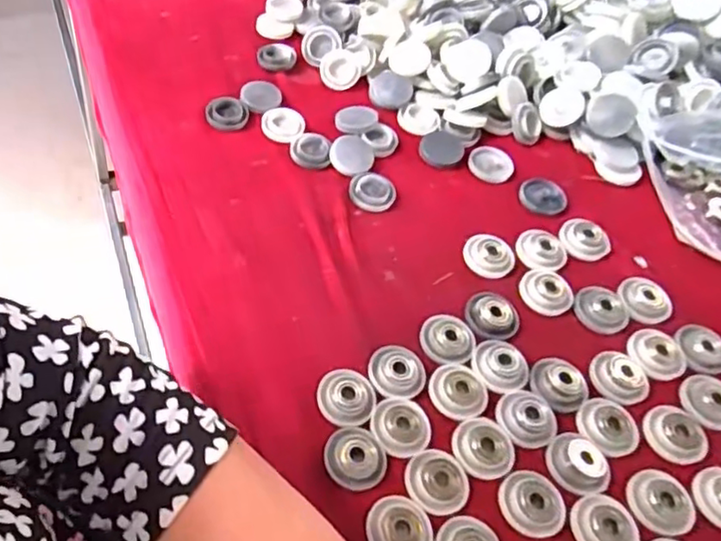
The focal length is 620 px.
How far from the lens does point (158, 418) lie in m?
0.273

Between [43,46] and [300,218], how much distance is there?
1523 millimetres

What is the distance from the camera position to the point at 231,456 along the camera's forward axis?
0.279 metres

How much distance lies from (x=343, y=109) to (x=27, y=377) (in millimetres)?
354

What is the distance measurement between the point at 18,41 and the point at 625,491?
1759 mm

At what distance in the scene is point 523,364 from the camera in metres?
0.416

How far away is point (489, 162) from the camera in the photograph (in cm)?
52.7

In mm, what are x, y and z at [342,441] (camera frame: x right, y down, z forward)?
(-13, 95, 360)

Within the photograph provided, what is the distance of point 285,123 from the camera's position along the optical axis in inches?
19.48

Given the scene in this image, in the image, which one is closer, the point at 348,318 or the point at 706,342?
the point at 348,318

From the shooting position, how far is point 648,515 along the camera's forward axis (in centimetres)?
39.1

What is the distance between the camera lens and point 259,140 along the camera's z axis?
485 millimetres

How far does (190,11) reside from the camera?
55.5cm

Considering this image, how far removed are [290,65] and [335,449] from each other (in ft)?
1.104

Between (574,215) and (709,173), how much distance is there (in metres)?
0.133

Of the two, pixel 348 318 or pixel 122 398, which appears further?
pixel 348 318

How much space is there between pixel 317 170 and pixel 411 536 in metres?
0.262

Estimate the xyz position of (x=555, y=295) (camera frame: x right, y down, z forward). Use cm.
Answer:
(12.7, 1.6, 45.9)

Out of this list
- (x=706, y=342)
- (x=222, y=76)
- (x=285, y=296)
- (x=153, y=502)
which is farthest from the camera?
(x=222, y=76)

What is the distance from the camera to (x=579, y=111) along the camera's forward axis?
0.547 metres

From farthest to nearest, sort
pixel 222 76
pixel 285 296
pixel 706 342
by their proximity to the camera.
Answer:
pixel 222 76 → pixel 706 342 → pixel 285 296

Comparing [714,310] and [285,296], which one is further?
[714,310]

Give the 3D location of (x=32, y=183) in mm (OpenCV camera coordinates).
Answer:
(-743, -197, 1293)
